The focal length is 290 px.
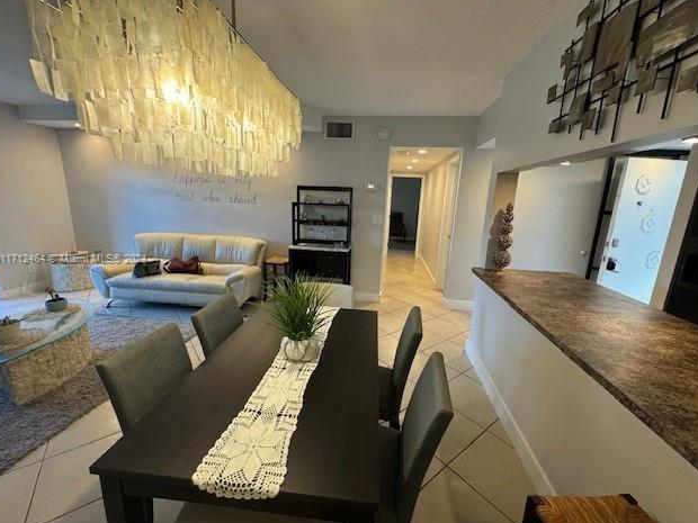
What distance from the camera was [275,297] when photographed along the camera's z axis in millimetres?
1420

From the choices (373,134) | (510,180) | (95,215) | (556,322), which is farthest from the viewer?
(95,215)

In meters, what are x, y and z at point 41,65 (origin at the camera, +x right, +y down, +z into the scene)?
(-1.15, -0.74, 1.10)

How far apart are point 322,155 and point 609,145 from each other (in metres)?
3.32

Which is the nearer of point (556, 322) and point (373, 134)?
point (556, 322)

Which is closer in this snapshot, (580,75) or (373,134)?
(580,75)

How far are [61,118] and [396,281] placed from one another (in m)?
5.51

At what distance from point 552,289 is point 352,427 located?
6.13 ft

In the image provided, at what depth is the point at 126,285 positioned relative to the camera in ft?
11.9

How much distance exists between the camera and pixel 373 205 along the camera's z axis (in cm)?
419

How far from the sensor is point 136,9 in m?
1.09

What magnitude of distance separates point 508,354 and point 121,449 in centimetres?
218

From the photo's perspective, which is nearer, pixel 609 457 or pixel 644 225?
pixel 609 457

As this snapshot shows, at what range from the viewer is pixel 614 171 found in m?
3.34

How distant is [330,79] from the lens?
283 centimetres

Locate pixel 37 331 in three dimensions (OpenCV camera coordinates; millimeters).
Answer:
(-2289, 513, 2165)

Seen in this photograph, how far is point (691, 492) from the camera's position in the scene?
82 cm

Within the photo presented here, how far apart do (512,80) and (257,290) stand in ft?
12.1

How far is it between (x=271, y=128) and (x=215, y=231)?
120 inches

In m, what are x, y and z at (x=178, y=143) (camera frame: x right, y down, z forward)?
(-0.89, -0.62, 1.53)

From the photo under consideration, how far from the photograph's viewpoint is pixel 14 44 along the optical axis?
2311 mm

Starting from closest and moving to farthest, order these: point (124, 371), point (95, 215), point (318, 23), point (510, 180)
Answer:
point (124, 371)
point (318, 23)
point (510, 180)
point (95, 215)

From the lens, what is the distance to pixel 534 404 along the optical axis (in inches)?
66.7
